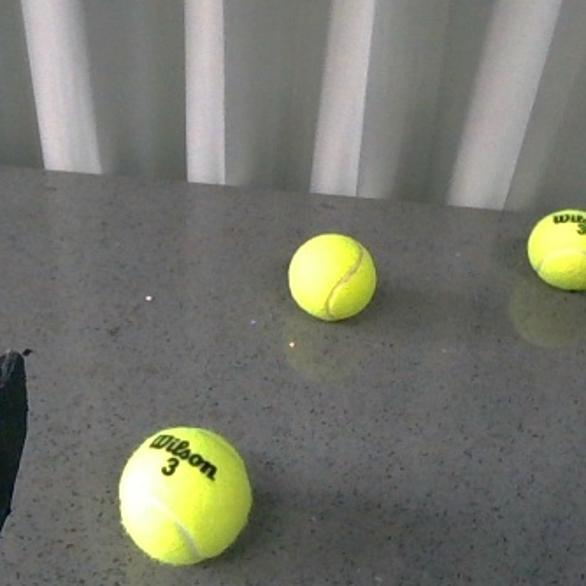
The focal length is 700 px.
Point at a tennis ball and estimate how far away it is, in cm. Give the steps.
Location: (183, 485)
Endpoints: (185, 427), (185, 564)
Span in pixels = 564 - 427 = 137 px
Real span ≈ 6.6 cm
Depth = focal length × real span / span in pixels = 700 × 6.6 / 137 = 33.7 cm
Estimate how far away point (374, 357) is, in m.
0.52
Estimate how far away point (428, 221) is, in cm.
69.6
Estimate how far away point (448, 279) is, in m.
0.61
